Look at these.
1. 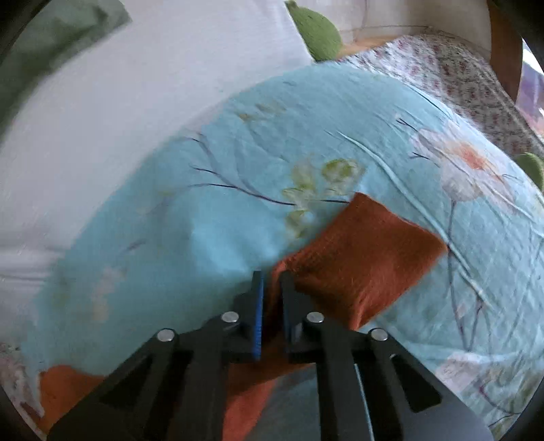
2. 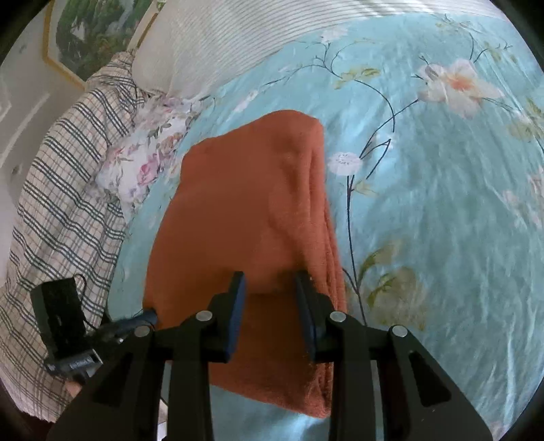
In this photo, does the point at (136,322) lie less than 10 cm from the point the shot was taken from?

nope

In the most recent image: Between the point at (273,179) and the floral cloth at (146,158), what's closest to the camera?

the point at (273,179)

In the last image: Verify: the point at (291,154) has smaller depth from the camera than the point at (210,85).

yep

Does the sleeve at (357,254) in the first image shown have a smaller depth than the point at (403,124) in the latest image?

yep

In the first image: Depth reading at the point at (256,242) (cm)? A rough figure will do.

15 cm

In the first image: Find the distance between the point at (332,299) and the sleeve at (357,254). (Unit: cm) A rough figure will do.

3 cm

